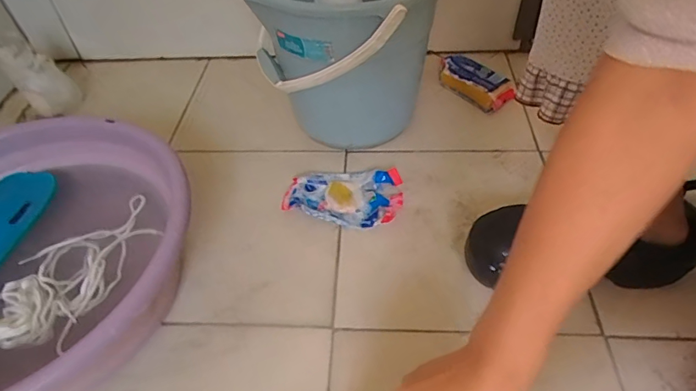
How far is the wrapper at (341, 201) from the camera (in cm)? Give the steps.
Edges: (281, 204), (403, 196)
Physical size ≈ 17.5 cm
Apparent size = √((403 - 281)² + (204 - 196)²) = 122 px
Focal length ≈ 440 px
Depth = focal length × physical size / apparent size = 440 × 17.5 / 122 = 63.1 cm
